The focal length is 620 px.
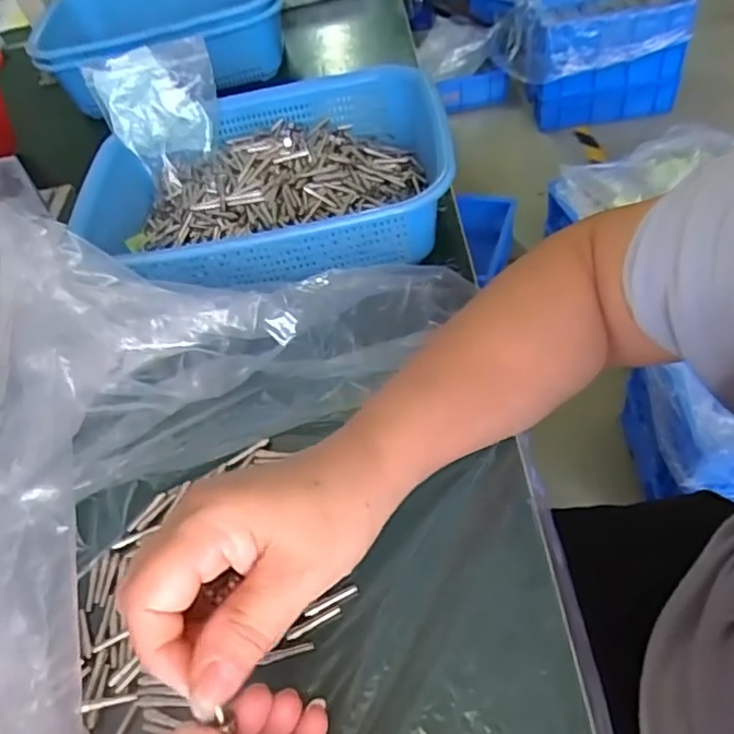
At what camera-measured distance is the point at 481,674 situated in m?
0.289

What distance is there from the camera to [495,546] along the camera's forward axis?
327mm

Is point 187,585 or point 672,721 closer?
point 187,585

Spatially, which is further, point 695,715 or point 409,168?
point 409,168

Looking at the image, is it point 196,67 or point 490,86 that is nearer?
point 196,67

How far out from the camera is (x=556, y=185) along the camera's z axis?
1.331 meters

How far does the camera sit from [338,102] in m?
0.533

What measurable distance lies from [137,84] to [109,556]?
36.8 cm

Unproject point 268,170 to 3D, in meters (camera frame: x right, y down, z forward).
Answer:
(-0.078, -0.155, 0.494)

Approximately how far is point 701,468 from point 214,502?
30.78 inches

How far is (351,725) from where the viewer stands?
0.285m

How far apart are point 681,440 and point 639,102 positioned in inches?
50.32

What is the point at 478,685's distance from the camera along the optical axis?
28.6cm

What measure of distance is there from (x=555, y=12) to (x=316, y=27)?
1.182 meters

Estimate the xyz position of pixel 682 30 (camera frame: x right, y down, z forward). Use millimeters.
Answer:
(798, -854, 1583)

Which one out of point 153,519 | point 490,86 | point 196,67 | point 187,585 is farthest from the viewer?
point 490,86

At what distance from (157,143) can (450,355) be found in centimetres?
35.1

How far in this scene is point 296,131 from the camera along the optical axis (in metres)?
0.537

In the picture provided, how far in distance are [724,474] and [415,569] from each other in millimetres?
695

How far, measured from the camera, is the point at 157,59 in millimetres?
497

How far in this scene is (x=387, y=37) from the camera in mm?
752

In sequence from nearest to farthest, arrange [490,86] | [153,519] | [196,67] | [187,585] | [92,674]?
[187,585], [92,674], [153,519], [196,67], [490,86]

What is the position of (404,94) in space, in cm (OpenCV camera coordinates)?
(3.1, -22.6, 51.8)
